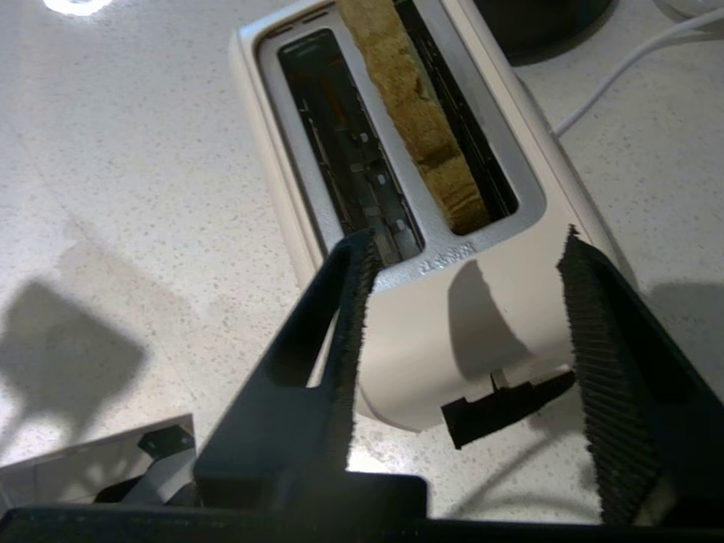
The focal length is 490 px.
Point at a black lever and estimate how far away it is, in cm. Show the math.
Location: (499, 410)
Edge pixels: (496, 373), (519, 420)
Span in pixels = sqrt((519 - 496)^2 + (420 - 373)^2) = 52 px
Physical span: about 1.9 cm
Depth = focal length * physical span / span in pixels = 490 * 1.9 / 52 = 17.9 cm
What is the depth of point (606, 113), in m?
0.394
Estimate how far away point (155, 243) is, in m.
0.387
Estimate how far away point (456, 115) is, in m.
0.200
